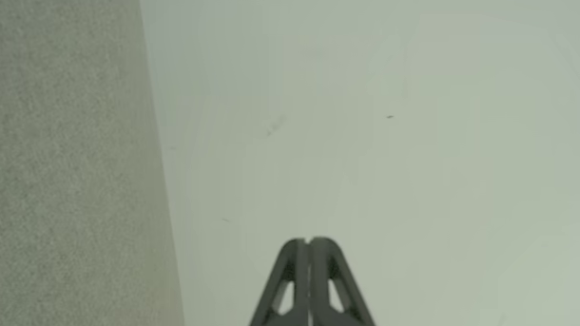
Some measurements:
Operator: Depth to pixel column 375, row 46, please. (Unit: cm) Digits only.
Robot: 55.0
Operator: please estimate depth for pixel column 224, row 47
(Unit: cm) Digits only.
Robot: 56.8
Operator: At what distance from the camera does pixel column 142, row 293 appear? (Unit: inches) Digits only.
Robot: 11.4
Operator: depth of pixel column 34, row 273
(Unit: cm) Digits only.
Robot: 18.4
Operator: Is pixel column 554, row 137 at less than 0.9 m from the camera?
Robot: yep
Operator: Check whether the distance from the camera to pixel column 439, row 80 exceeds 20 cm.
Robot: yep
